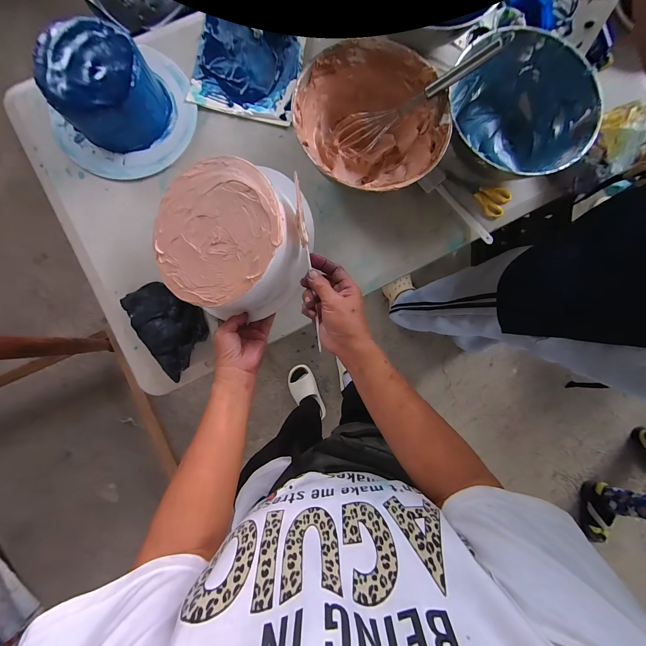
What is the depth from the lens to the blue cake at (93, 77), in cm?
44.2
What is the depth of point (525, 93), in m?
0.43
